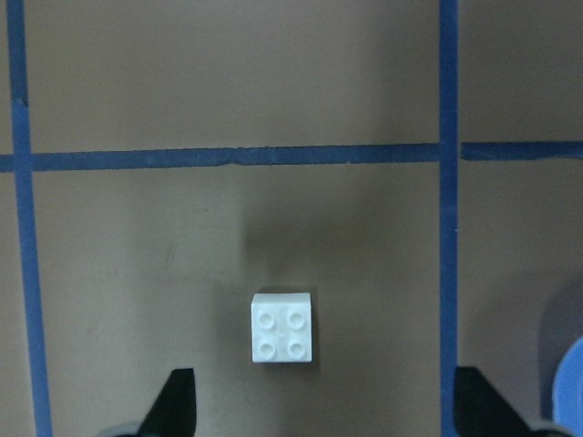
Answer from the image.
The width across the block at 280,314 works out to 3.1 centimetres.
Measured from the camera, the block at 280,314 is 22.2 centimetres away.
